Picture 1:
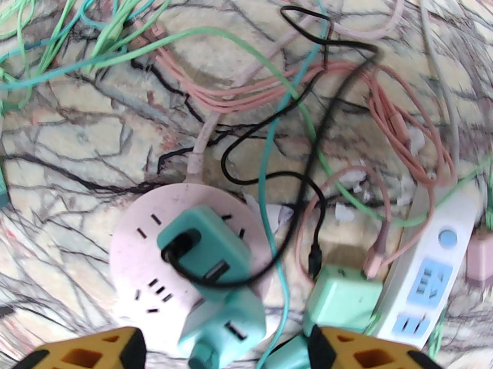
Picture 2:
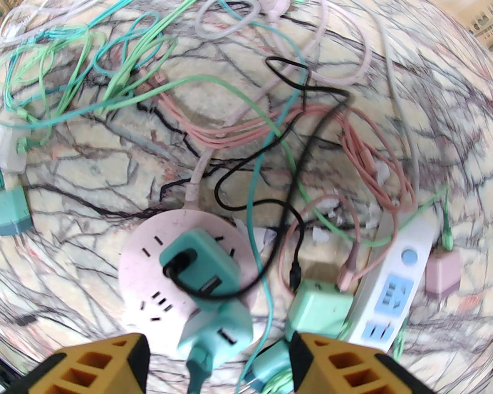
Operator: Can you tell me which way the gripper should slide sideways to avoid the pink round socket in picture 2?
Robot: right
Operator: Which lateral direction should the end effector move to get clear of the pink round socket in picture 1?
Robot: right
